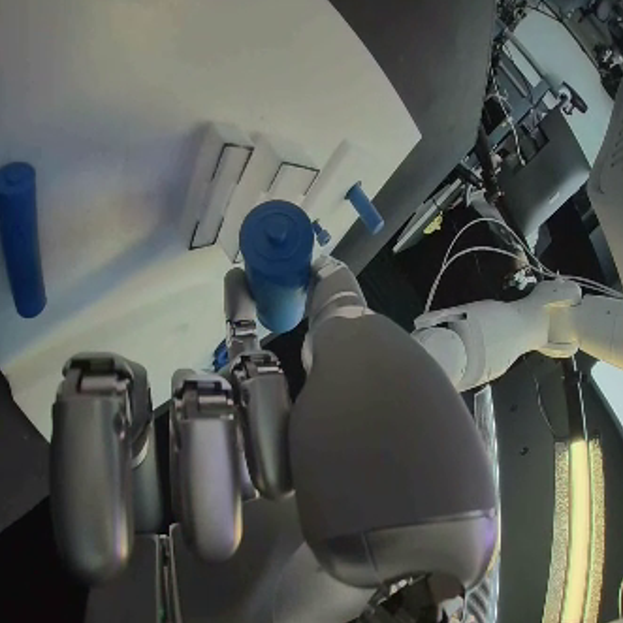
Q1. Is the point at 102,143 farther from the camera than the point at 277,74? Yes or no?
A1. No

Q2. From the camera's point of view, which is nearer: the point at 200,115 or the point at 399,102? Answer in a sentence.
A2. Of the point at 200,115 and the point at 399,102, the camera is closer to the point at 200,115.

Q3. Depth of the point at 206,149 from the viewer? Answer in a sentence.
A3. In this image, the depth of the point at 206,149 is roughly 4.0 inches.

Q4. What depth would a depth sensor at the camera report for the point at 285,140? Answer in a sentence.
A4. The depth at the point at 285,140 is 5.4 inches.

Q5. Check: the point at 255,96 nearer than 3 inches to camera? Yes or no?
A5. No

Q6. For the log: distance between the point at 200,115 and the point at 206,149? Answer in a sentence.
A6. As the crow flies, the point at 200,115 to the point at 206,149 is 0.5 inches.

